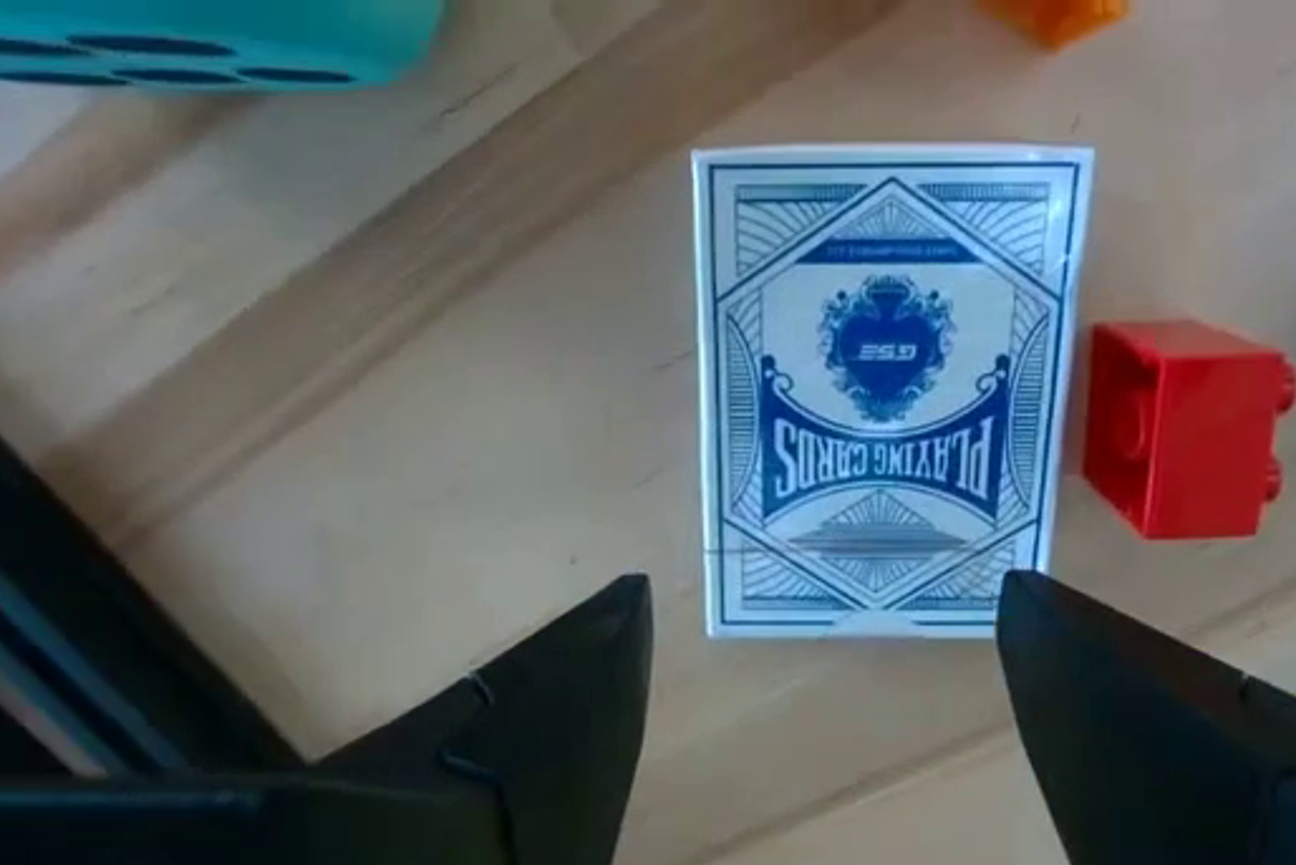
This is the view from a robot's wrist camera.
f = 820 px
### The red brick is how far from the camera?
Maybe 13.3 cm.

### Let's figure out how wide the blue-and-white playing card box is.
Probably around 6.4 cm.

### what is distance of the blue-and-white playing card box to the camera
It's 14.4 cm away.

